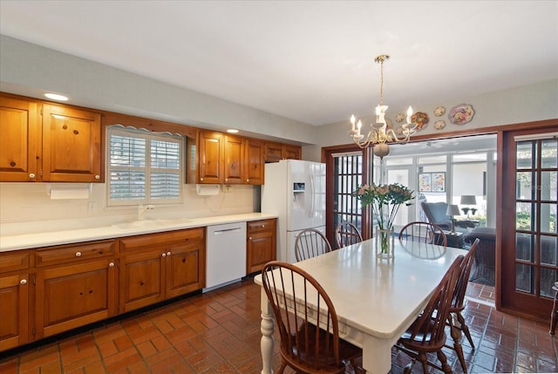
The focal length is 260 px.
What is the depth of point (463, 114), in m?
3.14
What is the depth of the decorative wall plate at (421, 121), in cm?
344.1
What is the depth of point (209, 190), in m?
3.71
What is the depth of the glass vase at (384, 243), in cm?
221.3
